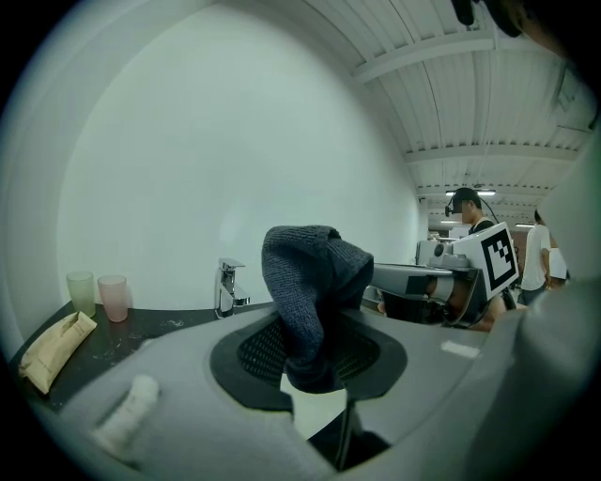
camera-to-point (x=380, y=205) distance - 1270 millimetres
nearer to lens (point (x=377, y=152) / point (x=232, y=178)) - Point (x=232, y=178)
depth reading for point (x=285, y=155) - 520 millimetres
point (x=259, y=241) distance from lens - 478 millimetres
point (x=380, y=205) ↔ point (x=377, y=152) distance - 540 millimetres
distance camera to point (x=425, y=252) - 3145 millimetres
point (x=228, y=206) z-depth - 401 millimetres
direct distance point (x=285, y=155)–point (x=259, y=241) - 359 millimetres
